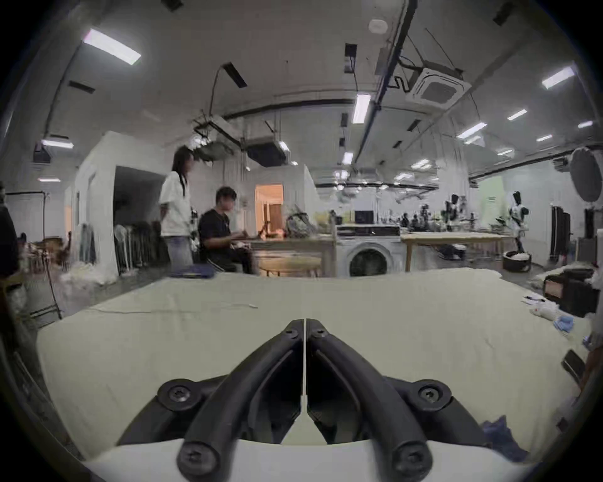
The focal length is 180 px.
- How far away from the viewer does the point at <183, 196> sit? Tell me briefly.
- 1.43 m.
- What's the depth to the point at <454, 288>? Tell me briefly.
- Looks like 0.63 m.
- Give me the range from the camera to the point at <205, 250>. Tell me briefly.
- Approximately 1.64 m.
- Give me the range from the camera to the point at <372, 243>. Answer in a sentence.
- It's 1.46 m away.
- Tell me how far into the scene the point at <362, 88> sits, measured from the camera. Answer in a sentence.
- The point at <362, 88> sits about 3.16 m away.
